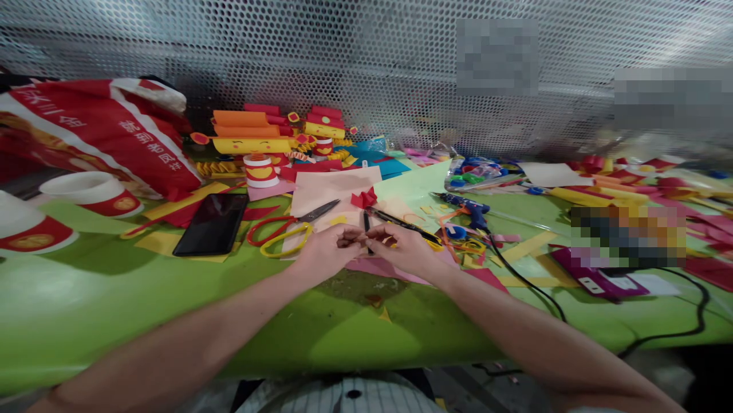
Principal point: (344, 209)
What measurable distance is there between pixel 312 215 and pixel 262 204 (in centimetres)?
11.8

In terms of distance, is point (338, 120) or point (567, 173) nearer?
point (338, 120)

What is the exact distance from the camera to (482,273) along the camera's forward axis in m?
0.296

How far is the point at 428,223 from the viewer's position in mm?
359

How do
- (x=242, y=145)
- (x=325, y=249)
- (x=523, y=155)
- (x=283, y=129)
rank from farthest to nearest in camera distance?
(x=523, y=155)
(x=283, y=129)
(x=242, y=145)
(x=325, y=249)

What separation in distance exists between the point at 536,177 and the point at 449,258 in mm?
554

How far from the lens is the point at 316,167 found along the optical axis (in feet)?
1.609

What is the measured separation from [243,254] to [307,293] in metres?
0.131

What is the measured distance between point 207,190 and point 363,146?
0.440 meters

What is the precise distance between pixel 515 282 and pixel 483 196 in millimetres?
291

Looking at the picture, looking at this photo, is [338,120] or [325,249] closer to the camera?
[325,249]

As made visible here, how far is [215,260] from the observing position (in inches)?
10.81

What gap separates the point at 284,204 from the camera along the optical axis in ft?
1.253

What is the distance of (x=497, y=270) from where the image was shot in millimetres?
303

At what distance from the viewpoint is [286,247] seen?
0.991 ft

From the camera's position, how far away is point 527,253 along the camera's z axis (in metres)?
0.340

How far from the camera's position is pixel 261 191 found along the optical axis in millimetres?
407

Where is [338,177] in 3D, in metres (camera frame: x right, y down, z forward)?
(-0.014, -0.105, 0.449)

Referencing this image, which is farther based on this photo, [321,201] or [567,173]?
[567,173]

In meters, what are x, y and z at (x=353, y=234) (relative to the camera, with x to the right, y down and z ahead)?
(0.014, 0.048, 0.261)

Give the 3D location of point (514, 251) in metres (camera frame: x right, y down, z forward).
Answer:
(0.323, 0.104, 0.340)

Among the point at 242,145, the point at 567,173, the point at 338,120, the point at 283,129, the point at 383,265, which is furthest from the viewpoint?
the point at 567,173

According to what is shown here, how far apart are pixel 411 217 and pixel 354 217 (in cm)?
11.5
